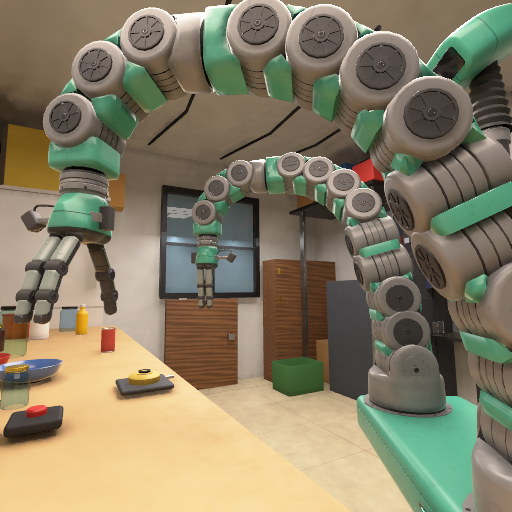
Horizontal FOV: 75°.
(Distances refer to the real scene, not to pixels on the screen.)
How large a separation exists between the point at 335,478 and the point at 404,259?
72.17 inches

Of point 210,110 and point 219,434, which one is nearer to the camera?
point 219,434

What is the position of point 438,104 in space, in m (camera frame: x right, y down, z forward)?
(0.192, -0.160, 0.348)

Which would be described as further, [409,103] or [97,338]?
[97,338]

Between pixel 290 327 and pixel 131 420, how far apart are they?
3636mm

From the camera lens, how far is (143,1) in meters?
1.971

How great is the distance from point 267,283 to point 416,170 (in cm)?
402.0

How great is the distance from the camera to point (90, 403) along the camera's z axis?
81.6cm

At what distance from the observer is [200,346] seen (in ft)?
12.863

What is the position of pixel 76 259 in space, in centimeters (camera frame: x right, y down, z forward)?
(-152.3, 3.0, 280.6)

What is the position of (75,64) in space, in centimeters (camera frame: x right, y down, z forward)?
(-23.1, -24.5, 42.2)

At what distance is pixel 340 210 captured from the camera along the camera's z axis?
0.837 m

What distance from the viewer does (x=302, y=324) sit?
13.872 feet

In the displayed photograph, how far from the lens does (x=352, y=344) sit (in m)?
3.521

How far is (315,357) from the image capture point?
4.364 meters

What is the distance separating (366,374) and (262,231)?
2299mm

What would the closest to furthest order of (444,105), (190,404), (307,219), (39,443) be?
(444,105) < (39,443) < (190,404) < (307,219)

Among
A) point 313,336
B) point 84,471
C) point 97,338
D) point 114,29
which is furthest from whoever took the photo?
point 313,336

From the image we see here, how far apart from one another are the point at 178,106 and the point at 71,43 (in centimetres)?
96.6

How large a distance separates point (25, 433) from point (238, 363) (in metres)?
3.872

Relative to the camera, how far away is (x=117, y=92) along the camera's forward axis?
42.6 cm

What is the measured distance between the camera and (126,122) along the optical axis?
0.461 m

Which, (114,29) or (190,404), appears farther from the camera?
(114,29)
